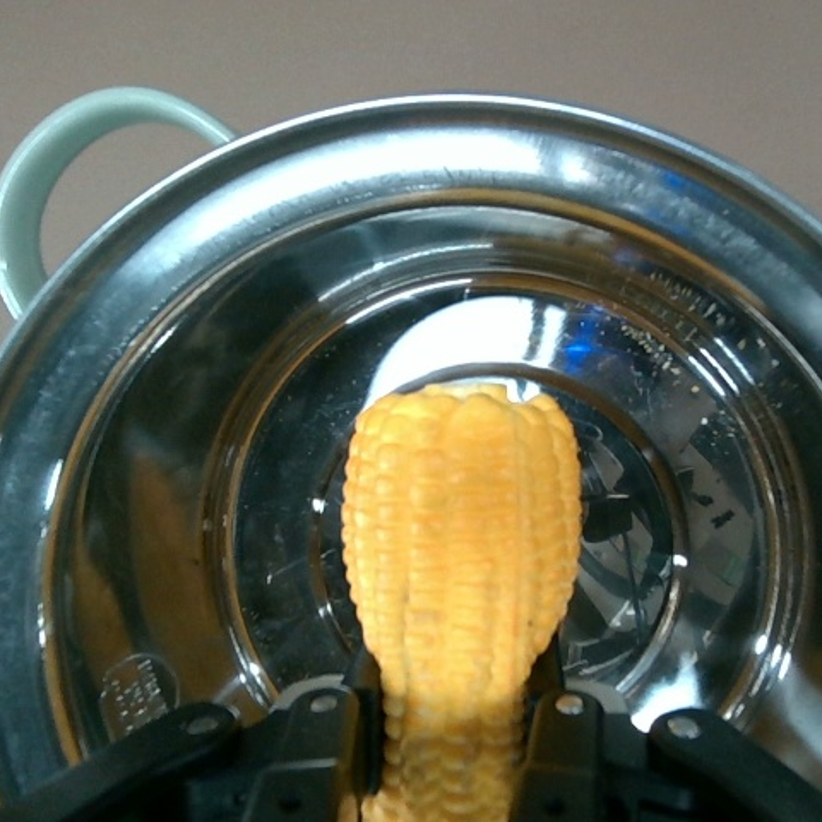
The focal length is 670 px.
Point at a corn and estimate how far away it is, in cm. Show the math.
Location: (463, 512)
Endpoints: (355, 603), (565, 603)
Span in the image = 565 − 355 = 210 px
Actual span ≈ 4.1 cm
Depth = focal length × actual span ÷ span in the image = 670 × 4.1 ÷ 210 = 13.1 cm
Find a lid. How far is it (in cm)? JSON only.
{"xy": [802, 569], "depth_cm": 18.1}
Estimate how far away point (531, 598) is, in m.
0.125
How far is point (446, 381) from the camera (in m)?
0.212
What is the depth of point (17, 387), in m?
0.147
